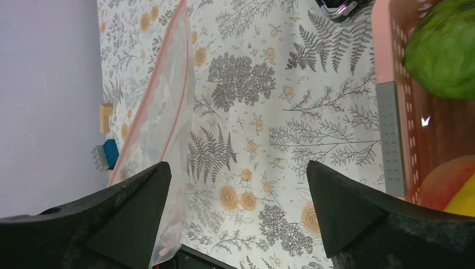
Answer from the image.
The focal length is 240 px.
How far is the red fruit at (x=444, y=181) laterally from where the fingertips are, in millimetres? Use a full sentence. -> With respect to the gripper tips, the lateral displacement of the red fruit at (x=444, y=181) is 141 mm to the right.
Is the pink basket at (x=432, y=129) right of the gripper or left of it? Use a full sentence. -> With the gripper as reference, the pink basket at (x=432, y=129) sits to the right.
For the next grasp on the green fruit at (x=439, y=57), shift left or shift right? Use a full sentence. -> Measured against the claw, the green fruit at (x=439, y=57) lies right.
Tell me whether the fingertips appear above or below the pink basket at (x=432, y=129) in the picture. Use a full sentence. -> The fingertips appear below the pink basket at (x=432, y=129) in the picture.
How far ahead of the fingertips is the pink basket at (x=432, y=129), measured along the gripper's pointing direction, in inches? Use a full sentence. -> The remaining forward travel before the fingers are even with the pink basket at (x=432, y=129) is 2.4 in.
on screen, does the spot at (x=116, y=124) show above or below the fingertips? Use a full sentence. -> The spot at (x=116, y=124) appears above the fingertips in the photo.
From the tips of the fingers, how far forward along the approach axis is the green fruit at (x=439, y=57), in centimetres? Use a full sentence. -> Depth-wise, along the approach, the green fruit at (x=439, y=57) lies in front of the fingers by 5.8 cm.
